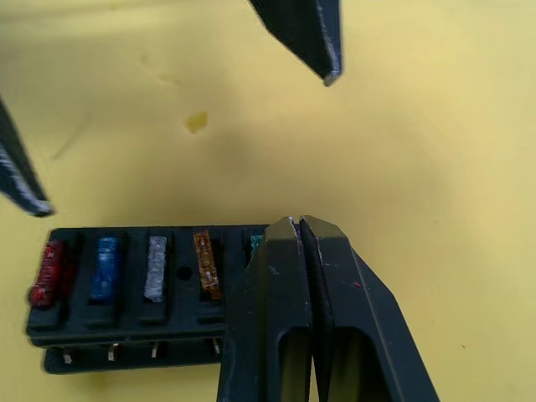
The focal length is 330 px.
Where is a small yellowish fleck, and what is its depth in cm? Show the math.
Position in the image: (197, 122)
Edges: (186, 128), (207, 117)
Size in the image = √((207 - 186)² + (128 - 117)²) = 24 px
Physical size ≈ 1.2 cm
Distance = focal length × physical size / size in the image = 330 × 1.2 / 24 = 16.5 cm
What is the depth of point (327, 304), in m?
0.063
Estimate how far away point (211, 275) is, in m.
0.102
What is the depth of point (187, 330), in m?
0.100
